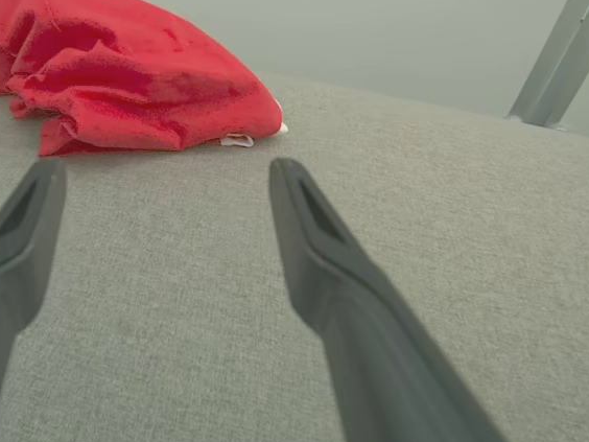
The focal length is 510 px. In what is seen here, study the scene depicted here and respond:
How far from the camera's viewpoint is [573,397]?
0.909 feet

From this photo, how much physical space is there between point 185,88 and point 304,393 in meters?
0.184

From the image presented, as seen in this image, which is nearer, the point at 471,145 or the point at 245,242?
the point at 245,242

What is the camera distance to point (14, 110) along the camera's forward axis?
32.5cm

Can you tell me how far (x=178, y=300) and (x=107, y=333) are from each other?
39 mm

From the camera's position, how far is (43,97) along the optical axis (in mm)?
280

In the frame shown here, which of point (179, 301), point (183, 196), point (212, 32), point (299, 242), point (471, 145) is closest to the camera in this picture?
point (299, 242)

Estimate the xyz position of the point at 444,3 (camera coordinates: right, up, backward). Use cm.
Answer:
(20.7, 30.3, -75.0)

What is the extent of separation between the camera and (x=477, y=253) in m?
0.336

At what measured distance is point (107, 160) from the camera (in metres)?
0.317

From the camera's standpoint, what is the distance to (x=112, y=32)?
0.916ft

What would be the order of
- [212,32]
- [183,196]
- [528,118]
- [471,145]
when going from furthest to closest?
[528,118] → [212,32] → [471,145] → [183,196]

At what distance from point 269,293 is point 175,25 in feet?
0.606

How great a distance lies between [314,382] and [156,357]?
7.0 centimetres

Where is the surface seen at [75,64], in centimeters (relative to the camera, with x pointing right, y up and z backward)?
(-12.6, 9.2, -27.4)

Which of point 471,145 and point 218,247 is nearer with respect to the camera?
point 218,247

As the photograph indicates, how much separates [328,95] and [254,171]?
16.4 centimetres

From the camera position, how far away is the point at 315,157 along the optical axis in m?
0.375

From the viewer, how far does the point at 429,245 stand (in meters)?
0.330

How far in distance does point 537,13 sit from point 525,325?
61.0 centimetres

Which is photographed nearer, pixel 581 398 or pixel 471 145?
pixel 581 398

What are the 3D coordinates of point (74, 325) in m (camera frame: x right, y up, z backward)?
(-0.100, -0.050, -0.228)

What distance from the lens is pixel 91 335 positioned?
0.747 feet
